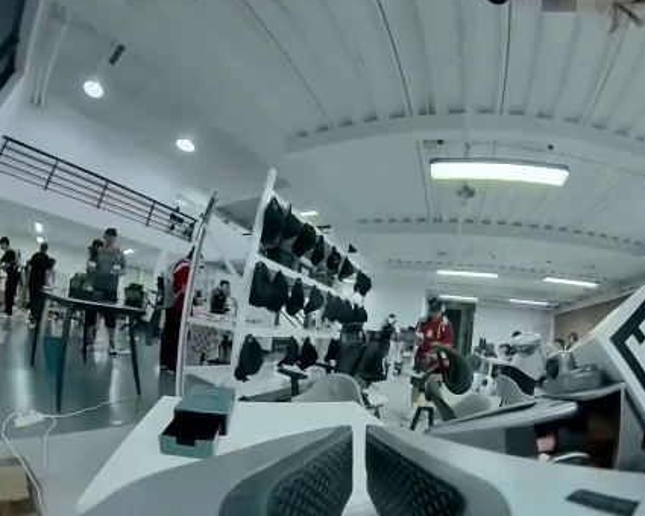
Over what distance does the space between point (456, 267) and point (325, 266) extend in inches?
137.40

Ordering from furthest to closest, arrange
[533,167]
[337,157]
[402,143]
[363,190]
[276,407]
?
[363,190] → [337,157] → [402,143] → [533,167] → [276,407]

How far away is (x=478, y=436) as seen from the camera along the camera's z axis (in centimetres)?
9.3

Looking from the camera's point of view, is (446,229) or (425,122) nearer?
(425,122)

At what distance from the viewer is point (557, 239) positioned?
7.987 ft

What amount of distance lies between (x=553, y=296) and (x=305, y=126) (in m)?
5.95

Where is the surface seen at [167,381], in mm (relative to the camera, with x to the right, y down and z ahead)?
(-1728, 1228, 2047)

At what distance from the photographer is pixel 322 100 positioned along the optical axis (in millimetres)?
1889

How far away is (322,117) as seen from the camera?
206.7cm

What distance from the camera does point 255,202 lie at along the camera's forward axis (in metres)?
1.61

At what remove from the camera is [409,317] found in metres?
4.53

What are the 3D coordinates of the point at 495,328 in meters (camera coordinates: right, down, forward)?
(4.260, 1.578, 4.503)

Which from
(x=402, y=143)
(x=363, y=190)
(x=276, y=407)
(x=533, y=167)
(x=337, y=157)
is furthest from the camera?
(x=363, y=190)

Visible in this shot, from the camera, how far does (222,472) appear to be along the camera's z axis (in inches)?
2.26

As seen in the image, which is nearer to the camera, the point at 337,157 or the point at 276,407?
the point at 276,407

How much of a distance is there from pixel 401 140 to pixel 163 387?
321.5cm

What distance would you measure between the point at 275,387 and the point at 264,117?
236.0 cm

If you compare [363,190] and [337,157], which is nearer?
[337,157]

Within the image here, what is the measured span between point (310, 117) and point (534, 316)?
625.3cm

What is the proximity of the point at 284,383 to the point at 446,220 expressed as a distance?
3132mm

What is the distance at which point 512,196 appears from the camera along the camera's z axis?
7.425 feet

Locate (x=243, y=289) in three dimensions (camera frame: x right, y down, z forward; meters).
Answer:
(-0.445, 0.164, 1.273)

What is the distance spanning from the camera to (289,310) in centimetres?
158.4
